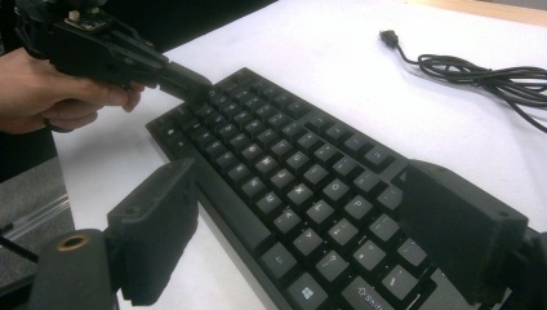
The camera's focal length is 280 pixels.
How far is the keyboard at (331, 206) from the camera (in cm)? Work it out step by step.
True size: about 12.7 cm
Opposite edges: (247, 268), (402, 156)
Size in the image = sqrt((402 - 247)^2 + (268 - 156)^2) = 191 px
Depth = focal length * true size / size in the image = 280 * 12.7 / 191 = 18.6 cm
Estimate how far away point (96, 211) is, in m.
0.234
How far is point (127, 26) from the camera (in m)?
0.249
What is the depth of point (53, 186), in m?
1.190
